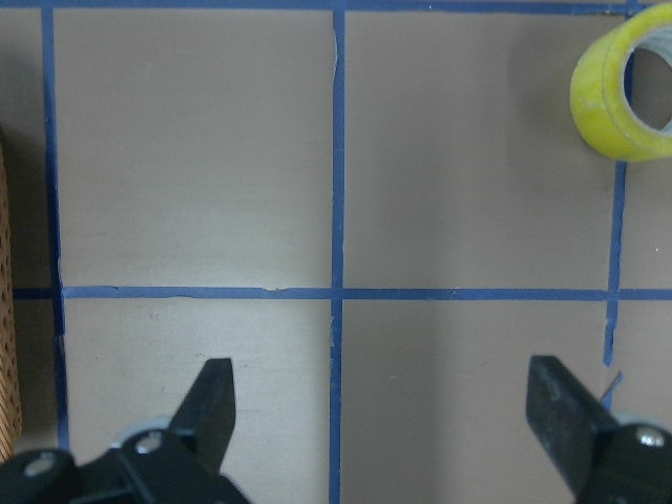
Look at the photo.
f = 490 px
To land the fingertips on the tape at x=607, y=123, translate the gripper 18.1 centimetres to the right, 8.8 centimetres up and 23.7 centimetres forward.
Aligning the claw with the wicker basket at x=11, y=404 in the gripper's own frame takes 28.0 centimetres to the left and 12.9 centimetres down.
For the fingertips to be even with the wicker basket, the arm must advance 20.0 centimetres.
